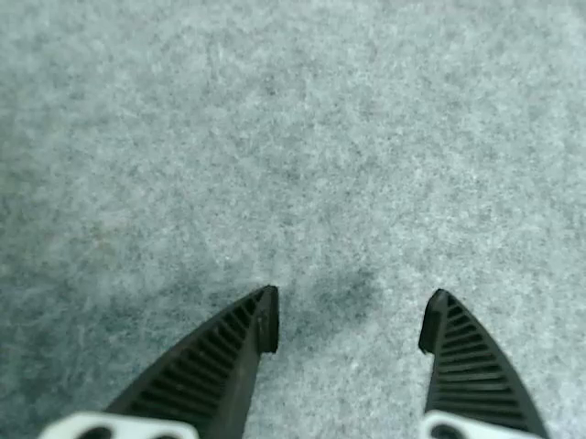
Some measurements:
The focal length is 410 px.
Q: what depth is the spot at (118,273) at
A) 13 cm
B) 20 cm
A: A
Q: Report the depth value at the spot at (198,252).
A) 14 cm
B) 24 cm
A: A
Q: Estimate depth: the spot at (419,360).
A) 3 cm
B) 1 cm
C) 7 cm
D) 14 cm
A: D
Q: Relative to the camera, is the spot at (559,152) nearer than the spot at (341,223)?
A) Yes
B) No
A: B
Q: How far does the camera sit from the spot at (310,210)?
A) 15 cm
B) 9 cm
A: A
